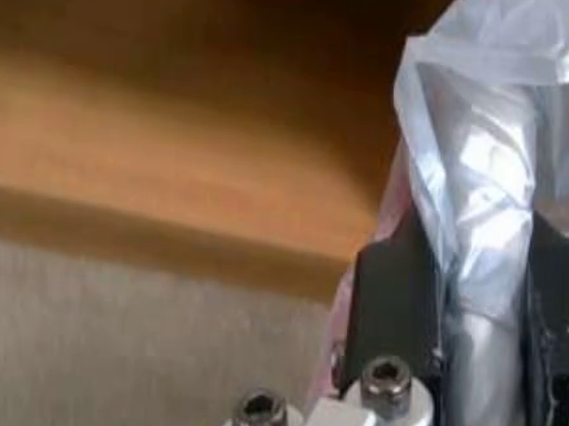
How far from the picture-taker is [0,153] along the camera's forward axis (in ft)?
1.43

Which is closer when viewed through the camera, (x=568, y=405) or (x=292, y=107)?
(x=568, y=405)

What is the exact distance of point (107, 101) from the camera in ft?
1.55

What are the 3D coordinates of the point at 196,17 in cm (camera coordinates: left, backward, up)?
(6.7, -53.3, 11.8)

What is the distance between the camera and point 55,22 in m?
0.49

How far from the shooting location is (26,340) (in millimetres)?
455

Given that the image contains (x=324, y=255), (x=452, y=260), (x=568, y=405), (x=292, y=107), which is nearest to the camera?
(x=568, y=405)

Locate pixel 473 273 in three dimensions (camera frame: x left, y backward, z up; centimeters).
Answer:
(-3.3, -10.9, -0.8)

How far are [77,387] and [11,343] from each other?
4.7 centimetres

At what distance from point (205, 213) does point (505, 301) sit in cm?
35.1

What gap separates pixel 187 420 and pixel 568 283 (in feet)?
1.24

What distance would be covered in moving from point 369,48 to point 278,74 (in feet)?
0.30

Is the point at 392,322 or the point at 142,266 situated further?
the point at 142,266

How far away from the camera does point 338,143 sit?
0.50 m

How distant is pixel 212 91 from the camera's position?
1.638 ft

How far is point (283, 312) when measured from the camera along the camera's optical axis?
0.50 m

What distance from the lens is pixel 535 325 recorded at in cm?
9.9

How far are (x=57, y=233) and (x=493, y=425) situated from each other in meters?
0.41

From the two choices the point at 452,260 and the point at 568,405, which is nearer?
the point at 568,405

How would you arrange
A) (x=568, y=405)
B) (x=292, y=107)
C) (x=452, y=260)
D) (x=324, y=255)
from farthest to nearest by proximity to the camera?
(x=292, y=107) > (x=324, y=255) > (x=452, y=260) > (x=568, y=405)

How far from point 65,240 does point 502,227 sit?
0.41 m

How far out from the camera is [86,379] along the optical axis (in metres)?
0.45

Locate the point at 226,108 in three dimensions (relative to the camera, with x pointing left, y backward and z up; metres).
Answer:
(0.041, -0.494, 0.059)
